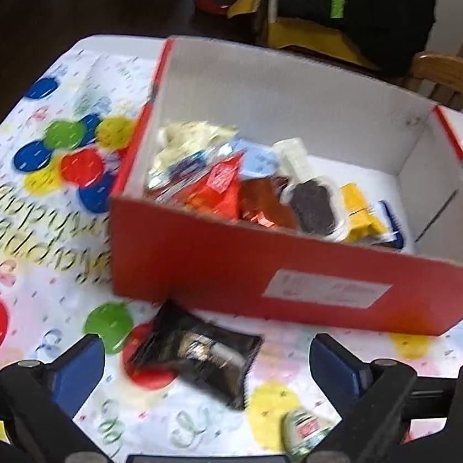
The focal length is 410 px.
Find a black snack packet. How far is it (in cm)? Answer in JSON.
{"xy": [194, 353], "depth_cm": 25.6}
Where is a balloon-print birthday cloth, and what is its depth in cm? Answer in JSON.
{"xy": [20, 228], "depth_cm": 31.9}
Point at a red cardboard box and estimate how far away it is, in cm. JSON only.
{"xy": [301, 269], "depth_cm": 24.3}
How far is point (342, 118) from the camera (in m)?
0.40
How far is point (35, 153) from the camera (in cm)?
37.3
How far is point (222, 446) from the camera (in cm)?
24.4
